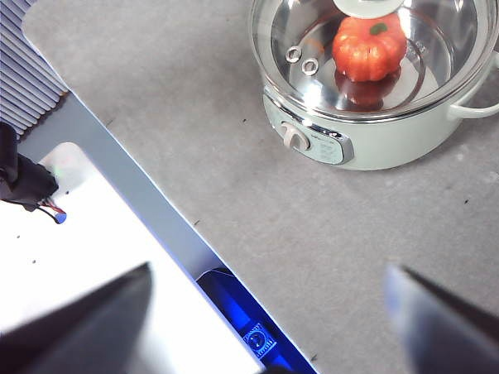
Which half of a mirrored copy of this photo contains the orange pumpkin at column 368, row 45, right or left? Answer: Left
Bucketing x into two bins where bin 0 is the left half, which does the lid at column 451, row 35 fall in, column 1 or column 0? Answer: Column 1
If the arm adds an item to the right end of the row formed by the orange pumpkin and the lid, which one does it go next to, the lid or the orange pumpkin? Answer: The lid
